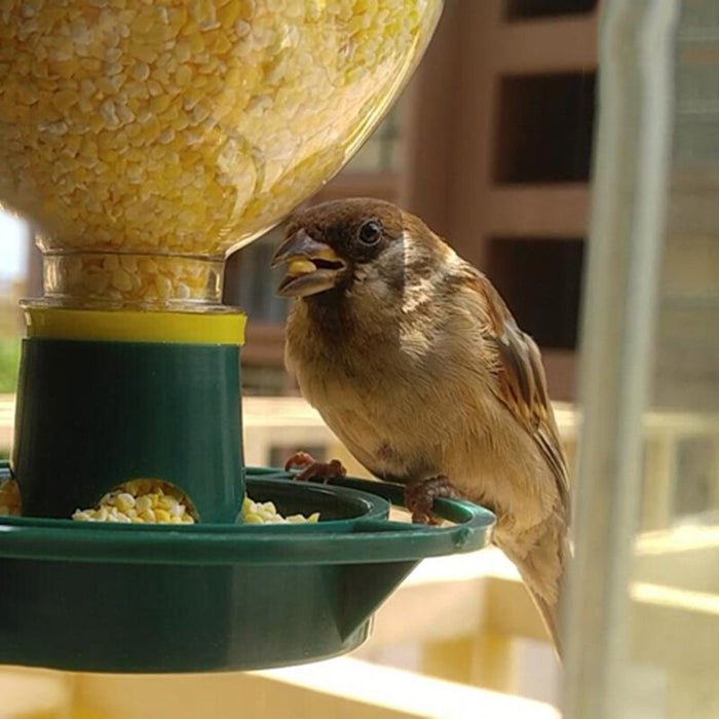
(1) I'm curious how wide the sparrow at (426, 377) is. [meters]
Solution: 0.054 meters.
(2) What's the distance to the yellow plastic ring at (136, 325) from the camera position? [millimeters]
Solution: 414 millimeters.
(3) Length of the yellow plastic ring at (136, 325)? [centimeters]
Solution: 4.3 centimeters.
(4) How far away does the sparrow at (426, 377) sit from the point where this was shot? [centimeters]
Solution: 52.4 centimeters.
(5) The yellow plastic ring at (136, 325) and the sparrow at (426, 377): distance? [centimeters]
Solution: 12.7 centimeters.
